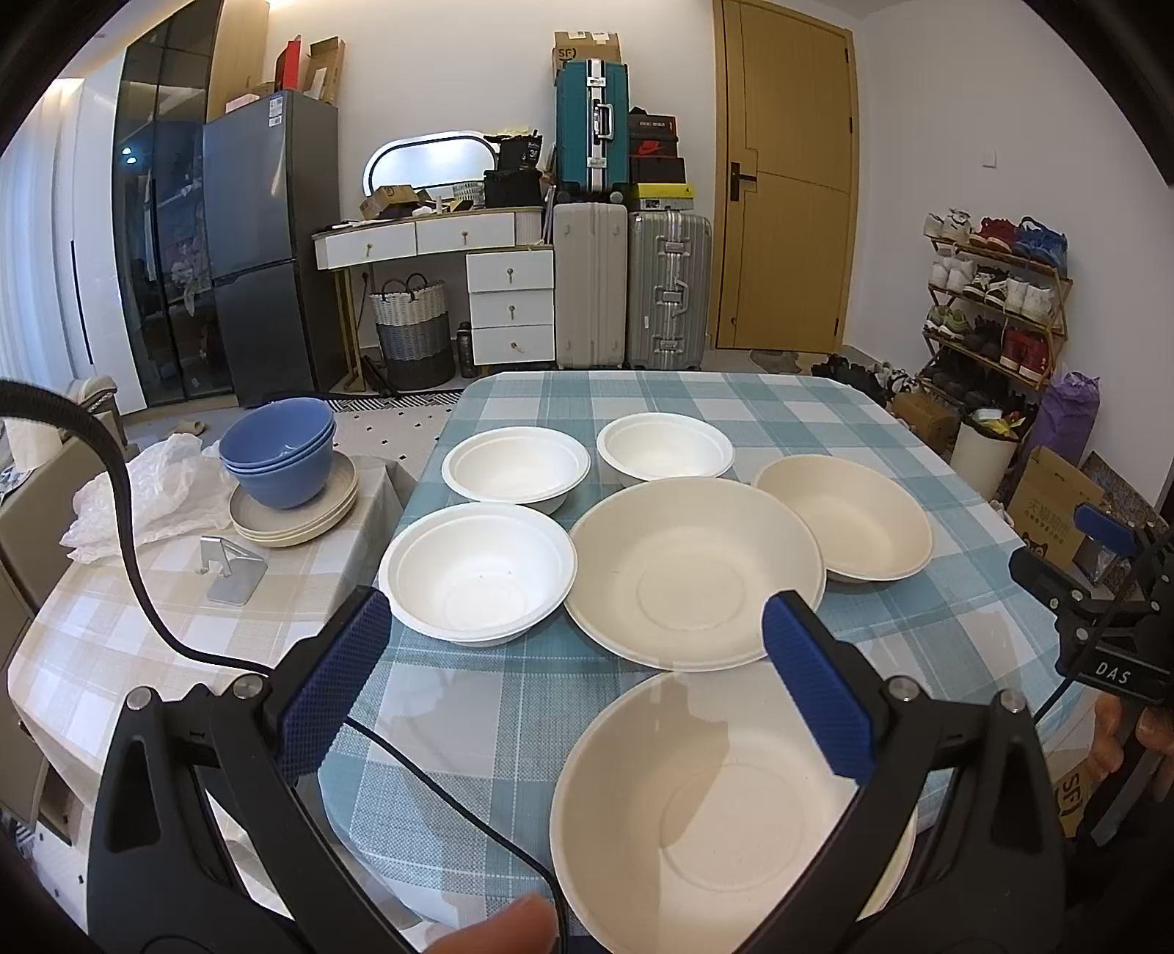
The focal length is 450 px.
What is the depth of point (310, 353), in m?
2.09
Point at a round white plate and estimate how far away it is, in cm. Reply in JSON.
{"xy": [698, 796], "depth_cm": 22.9}
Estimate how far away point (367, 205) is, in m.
2.07
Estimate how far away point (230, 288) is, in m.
1.86
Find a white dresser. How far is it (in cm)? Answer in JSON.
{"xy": [511, 286], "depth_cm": 208.8}
